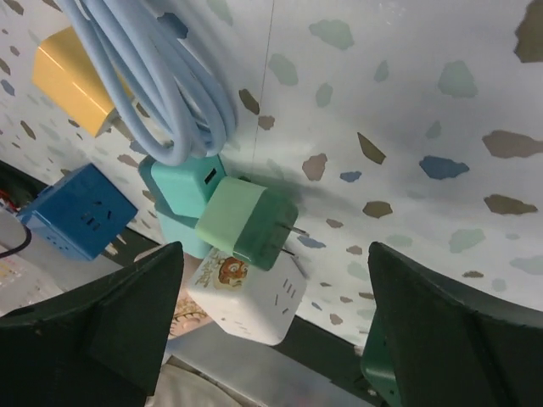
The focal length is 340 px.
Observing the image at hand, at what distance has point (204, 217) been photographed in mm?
187

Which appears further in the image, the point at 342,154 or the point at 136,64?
the point at 342,154

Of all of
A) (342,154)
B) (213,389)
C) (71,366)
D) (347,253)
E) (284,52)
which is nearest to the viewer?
(71,366)

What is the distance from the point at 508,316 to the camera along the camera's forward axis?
0.066 meters

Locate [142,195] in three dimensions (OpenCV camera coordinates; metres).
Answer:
(-0.115, -0.011, 0.282)

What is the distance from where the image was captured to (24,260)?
74.3cm

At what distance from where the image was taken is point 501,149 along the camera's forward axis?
0.411 feet

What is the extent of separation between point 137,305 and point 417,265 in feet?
0.293

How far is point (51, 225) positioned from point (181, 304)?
11.7 cm

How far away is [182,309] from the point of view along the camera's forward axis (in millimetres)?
273

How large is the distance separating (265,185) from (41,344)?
0.150m

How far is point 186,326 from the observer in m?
0.279

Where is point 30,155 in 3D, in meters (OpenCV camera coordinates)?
(-0.245, -0.053, 0.327)

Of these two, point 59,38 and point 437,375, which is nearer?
point 437,375

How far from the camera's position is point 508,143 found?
0.401 feet

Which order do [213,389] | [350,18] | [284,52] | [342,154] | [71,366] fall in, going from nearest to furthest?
[71,366] < [350,18] < [284,52] < [342,154] < [213,389]

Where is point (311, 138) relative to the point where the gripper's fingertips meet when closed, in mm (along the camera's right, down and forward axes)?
(18, -52, 11)

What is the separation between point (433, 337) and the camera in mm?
86

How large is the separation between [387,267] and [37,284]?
0.873m

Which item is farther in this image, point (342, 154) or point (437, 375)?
point (342, 154)

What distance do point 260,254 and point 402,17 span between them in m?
0.120

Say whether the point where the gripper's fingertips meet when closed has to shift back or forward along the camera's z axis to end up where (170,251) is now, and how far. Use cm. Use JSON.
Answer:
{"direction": "back", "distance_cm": 1.8}

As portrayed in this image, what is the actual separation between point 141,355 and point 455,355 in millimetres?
89

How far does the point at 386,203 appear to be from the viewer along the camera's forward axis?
0.170 meters

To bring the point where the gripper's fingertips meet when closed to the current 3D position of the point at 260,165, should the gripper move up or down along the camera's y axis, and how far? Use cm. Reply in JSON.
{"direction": "up", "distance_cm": 4.2}

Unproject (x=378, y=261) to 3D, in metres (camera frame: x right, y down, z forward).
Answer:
(0.040, 0.021, 0.132)

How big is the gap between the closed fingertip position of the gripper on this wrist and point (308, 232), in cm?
7.1
